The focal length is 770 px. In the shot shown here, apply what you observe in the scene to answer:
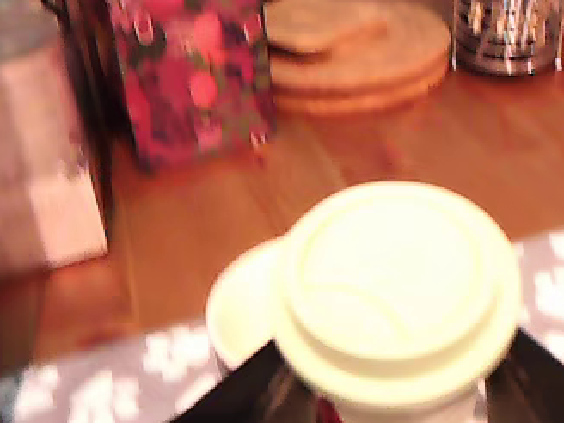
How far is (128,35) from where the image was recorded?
1.545 ft

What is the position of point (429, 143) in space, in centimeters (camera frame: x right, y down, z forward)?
(10.1, -4.7, 52.6)

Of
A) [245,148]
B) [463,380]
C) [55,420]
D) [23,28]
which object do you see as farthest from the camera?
[245,148]

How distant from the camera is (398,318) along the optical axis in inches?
4.05

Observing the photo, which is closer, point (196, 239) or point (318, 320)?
point (318, 320)

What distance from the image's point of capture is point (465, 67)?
611 millimetres

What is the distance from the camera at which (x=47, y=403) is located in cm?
36.1

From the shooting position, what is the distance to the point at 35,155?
42.0 centimetres

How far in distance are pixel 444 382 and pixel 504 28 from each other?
20.56 inches

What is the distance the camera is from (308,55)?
58.0 centimetres

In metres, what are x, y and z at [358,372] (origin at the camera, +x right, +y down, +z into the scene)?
(0.010, 0.021, 0.102)

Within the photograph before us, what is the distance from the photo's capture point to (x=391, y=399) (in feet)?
0.332

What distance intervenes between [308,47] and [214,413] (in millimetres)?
495

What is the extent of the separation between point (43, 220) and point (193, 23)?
0.149 meters

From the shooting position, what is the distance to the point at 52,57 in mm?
420

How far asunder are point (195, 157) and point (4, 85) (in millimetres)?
157

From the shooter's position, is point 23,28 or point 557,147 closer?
point 23,28

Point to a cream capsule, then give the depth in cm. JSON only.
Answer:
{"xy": [398, 296], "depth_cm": 10.5}
